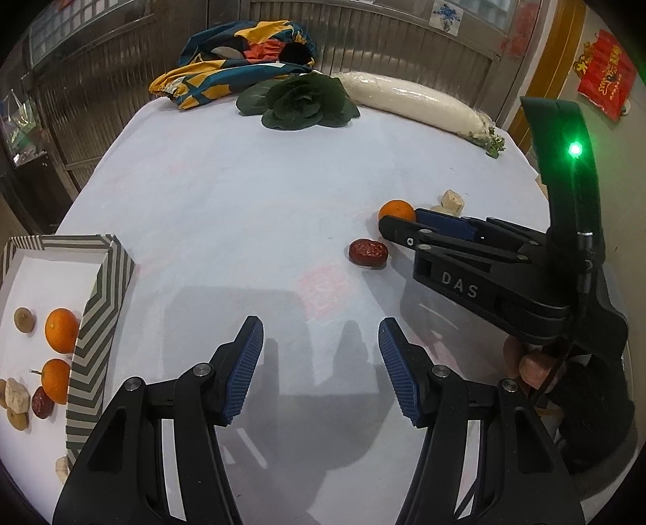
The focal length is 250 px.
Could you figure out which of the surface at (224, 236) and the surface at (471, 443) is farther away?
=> The farther one is the surface at (224, 236).
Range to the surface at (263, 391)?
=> Maybe 128 millimeters.
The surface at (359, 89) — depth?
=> The surface at (359, 89) sits about 330 millimeters away.
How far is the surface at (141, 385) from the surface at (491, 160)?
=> Roughly 519 millimeters.
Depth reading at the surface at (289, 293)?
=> It's roughly 165 millimeters from the lens.
